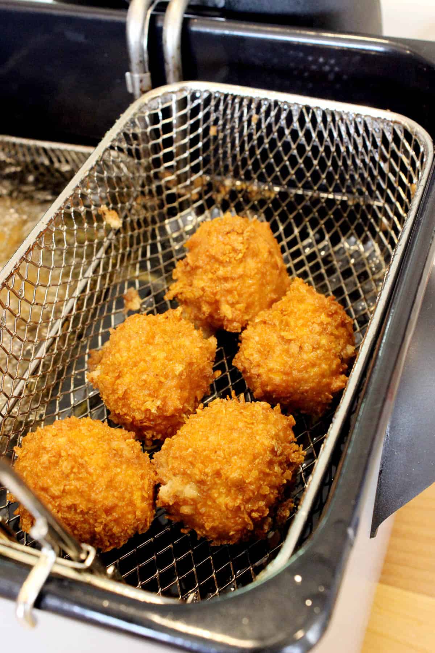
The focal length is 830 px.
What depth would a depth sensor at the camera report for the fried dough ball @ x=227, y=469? About 303 mm.
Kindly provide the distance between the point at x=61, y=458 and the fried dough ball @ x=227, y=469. About 61 mm.
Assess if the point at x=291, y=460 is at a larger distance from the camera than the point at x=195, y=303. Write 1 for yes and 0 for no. 0
